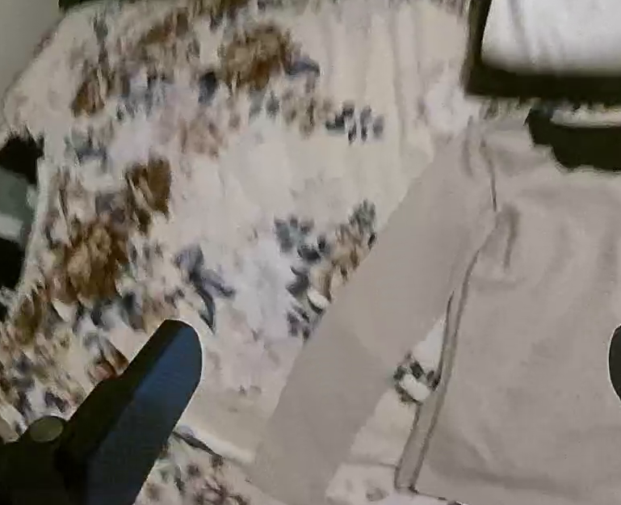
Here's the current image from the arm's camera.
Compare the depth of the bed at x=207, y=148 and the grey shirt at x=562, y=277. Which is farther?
the bed
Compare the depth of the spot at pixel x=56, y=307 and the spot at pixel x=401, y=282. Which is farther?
the spot at pixel x=56, y=307
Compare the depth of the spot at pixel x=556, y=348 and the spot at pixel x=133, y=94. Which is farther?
the spot at pixel x=133, y=94
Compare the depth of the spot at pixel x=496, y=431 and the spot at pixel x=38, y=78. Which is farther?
the spot at pixel x=38, y=78
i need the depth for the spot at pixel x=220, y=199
637 mm
